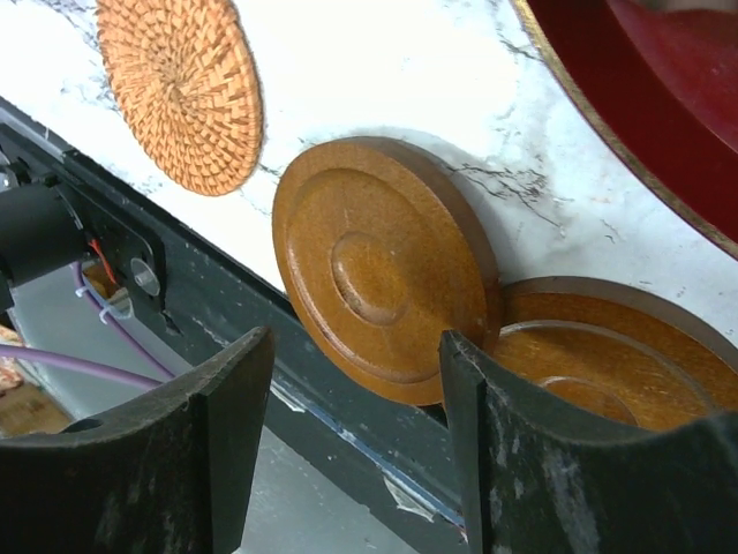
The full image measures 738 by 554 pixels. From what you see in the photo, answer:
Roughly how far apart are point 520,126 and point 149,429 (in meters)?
0.12

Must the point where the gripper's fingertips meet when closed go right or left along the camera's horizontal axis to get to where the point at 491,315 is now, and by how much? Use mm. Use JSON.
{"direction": "right", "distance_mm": 46}

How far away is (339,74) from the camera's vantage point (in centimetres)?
15.9

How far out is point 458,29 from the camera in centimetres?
12.9

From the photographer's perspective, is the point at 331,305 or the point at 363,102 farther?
the point at 331,305

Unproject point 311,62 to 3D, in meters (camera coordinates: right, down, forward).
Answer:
(-0.022, -0.079, 0.163)

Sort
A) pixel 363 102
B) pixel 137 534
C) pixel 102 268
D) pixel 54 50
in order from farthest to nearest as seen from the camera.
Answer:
pixel 102 268 > pixel 54 50 > pixel 363 102 > pixel 137 534

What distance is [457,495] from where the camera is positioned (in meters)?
0.24

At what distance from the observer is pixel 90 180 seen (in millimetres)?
320

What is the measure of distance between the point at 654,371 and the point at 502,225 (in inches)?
2.51

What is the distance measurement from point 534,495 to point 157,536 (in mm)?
60

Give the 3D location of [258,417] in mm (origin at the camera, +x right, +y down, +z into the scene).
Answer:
(-34, 40, 133)

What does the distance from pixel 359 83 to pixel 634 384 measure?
134mm

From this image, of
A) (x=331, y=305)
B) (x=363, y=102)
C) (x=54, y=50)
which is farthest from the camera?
(x=54, y=50)

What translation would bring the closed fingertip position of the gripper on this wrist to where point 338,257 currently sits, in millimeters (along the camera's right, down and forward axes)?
(-8, -29, 37)

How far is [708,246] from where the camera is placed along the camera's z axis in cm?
11.9

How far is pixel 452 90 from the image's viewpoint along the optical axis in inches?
5.46

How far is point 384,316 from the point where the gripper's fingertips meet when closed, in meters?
0.04

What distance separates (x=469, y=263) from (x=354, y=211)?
0.05 m

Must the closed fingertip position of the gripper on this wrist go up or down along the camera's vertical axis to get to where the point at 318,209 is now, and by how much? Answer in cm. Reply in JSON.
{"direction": "up", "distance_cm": 4.7}

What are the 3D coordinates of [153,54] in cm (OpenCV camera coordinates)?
(-10.0, -10.3, 20.4)

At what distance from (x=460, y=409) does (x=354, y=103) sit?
110mm

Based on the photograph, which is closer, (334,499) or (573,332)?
(573,332)

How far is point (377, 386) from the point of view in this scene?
0.20m

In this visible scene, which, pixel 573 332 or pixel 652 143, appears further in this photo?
pixel 573 332

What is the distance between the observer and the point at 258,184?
21.2 centimetres

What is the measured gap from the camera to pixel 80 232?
324 millimetres
